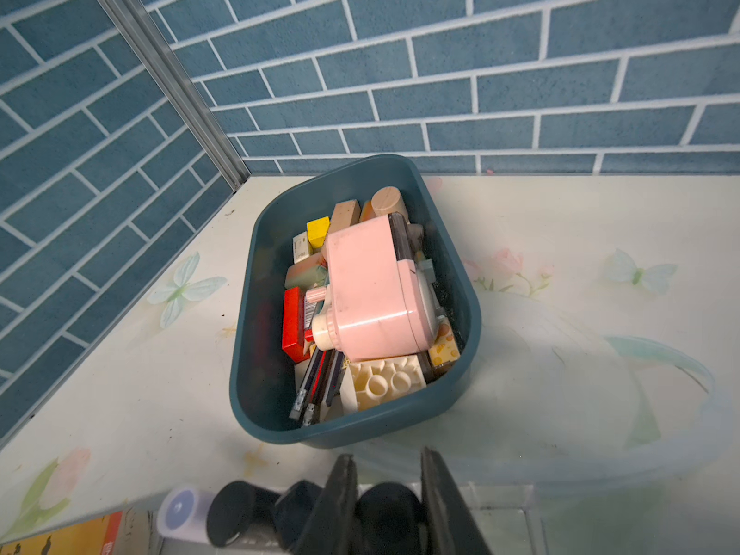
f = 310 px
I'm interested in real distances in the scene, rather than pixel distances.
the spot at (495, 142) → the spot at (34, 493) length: 0.544 meters.
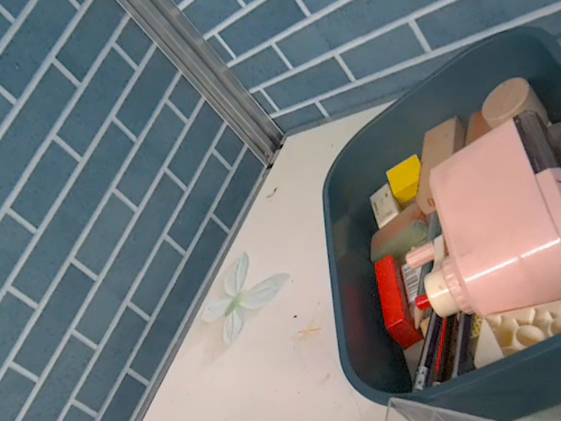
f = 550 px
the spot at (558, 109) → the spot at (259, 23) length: 0.342 meters.
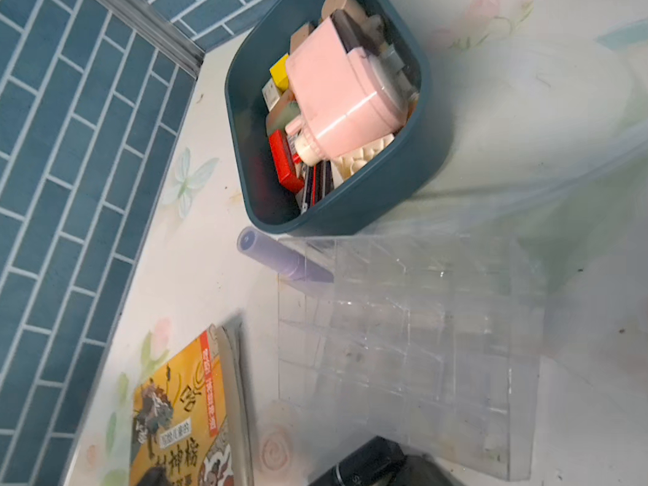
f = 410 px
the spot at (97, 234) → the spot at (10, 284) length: 0.126 meters.
